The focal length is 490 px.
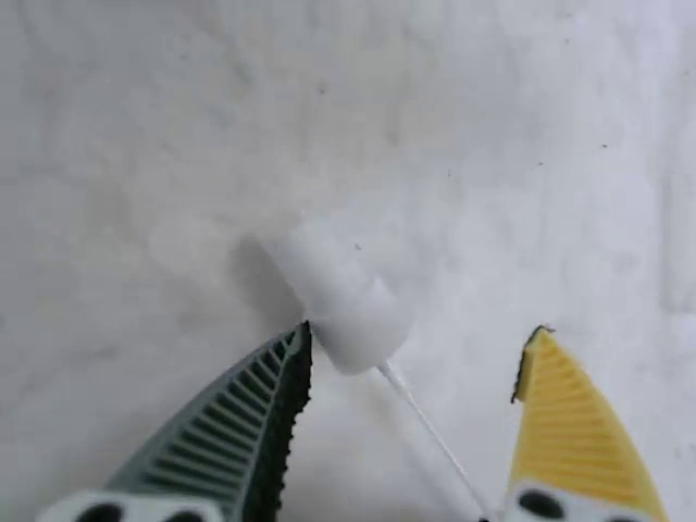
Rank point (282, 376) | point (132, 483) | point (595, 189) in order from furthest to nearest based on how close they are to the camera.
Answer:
point (595, 189) → point (282, 376) → point (132, 483)

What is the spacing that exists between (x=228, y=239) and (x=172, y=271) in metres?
0.02

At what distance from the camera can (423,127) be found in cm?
17.1

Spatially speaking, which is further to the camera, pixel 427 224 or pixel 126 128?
pixel 427 224

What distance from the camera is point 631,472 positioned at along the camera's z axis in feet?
0.26

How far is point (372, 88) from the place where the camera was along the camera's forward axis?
161 mm

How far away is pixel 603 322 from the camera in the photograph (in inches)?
8.64

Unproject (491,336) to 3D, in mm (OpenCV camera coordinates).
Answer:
(55, 29, 191)

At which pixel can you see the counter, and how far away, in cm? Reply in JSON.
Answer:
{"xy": [488, 109], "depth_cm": 18.3}

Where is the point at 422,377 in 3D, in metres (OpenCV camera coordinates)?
(0.027, 0.042, 0.178)

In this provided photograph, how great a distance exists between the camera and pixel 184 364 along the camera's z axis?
0.459ft

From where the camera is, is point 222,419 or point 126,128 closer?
point 222,419

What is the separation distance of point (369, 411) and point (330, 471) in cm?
2.3

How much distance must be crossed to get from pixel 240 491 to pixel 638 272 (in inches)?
8.38

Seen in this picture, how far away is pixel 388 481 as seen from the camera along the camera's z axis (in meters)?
0.18

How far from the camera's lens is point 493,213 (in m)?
0.19

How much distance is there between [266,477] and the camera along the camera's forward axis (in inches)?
3.60

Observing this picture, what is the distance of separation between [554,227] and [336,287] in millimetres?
119
